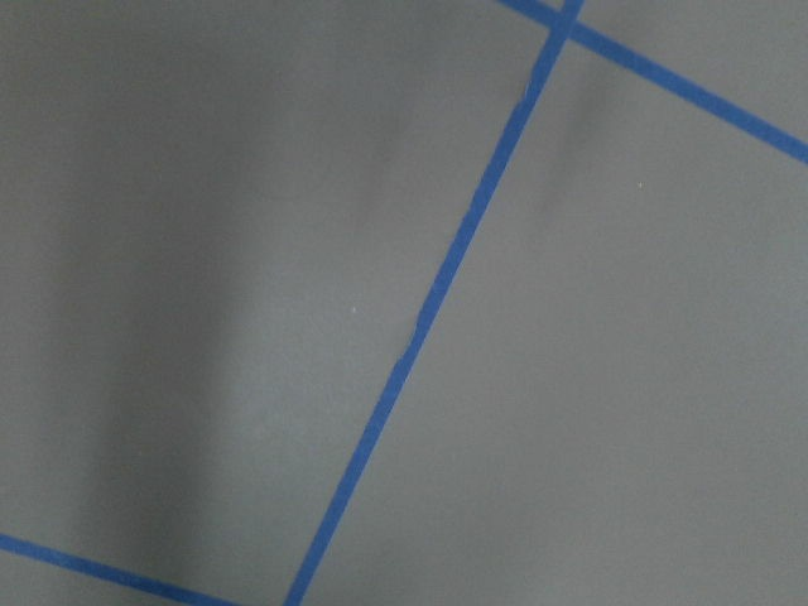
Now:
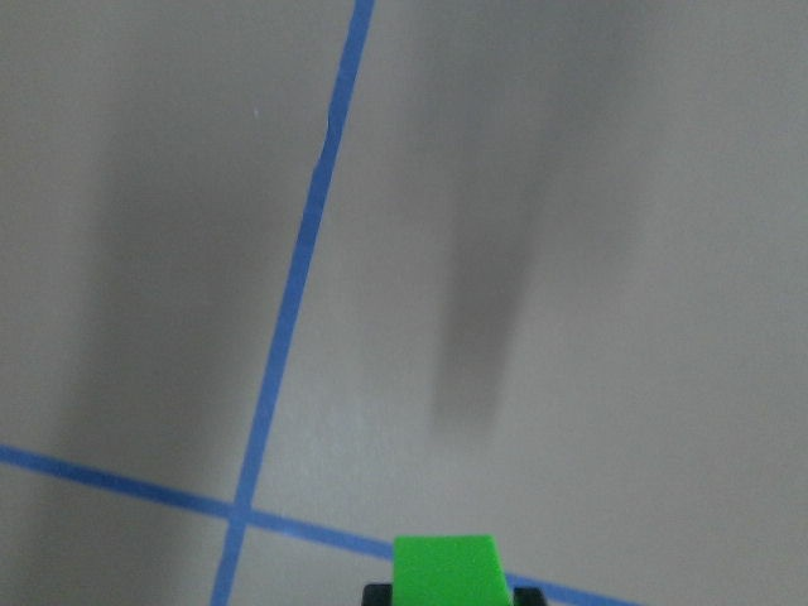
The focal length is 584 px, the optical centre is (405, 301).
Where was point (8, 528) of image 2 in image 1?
out of view
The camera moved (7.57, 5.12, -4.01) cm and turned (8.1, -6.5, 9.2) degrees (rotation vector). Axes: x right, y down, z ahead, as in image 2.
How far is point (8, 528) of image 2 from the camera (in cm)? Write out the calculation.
Same point in image 1: out of view, so can't triangulate
Estimated depth ≈ 31.9 cm
